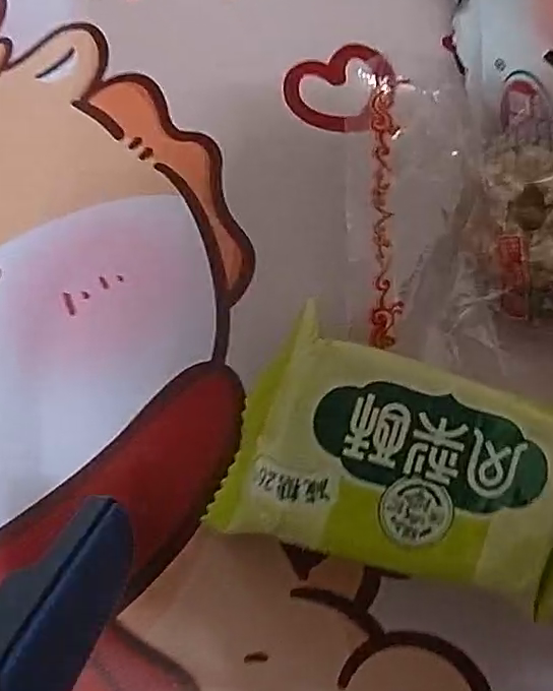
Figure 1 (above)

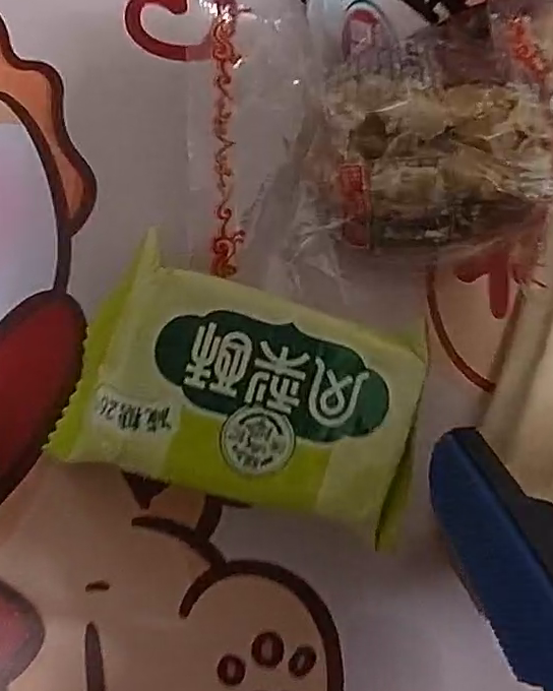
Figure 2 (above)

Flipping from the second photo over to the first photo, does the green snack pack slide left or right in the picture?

Right

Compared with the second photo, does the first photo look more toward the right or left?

Left

